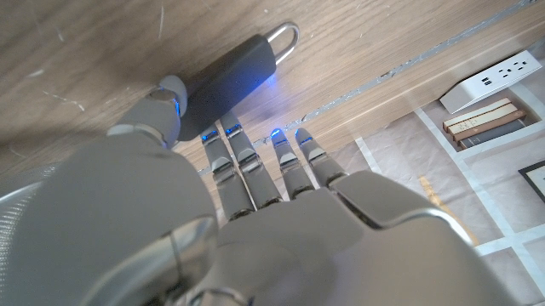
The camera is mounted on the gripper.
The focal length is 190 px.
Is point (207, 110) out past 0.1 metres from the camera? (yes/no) yes
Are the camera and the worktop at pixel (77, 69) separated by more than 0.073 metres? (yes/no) yes
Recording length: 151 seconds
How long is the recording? 151 seconds
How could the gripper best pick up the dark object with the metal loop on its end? Grip it across its dark body.
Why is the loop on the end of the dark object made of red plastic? The loop isn't red plastic; it's silver and looks like metal.
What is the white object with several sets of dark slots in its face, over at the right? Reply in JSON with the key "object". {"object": "power strip"}
